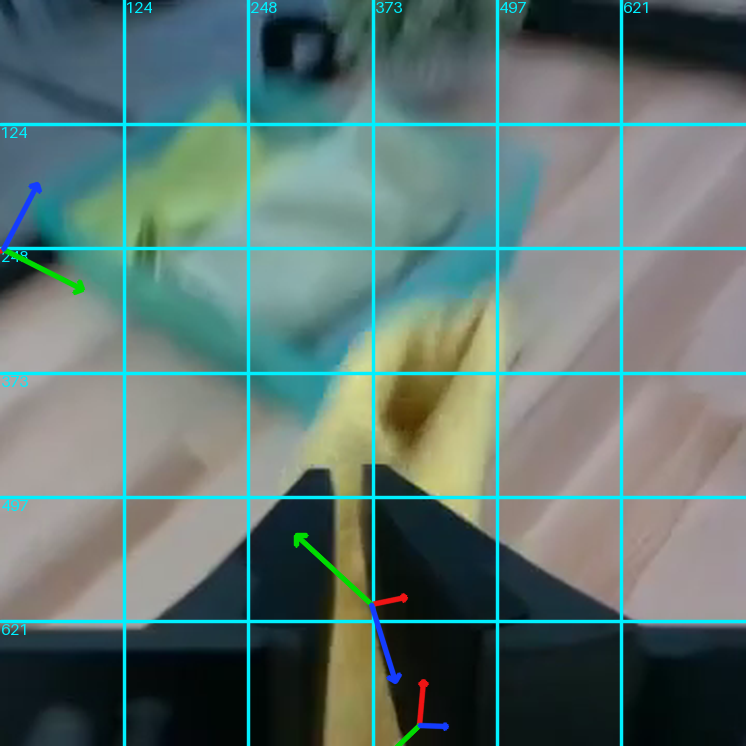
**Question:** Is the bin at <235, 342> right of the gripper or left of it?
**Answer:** left

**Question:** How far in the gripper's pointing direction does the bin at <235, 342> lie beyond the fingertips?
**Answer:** 0.215 meters

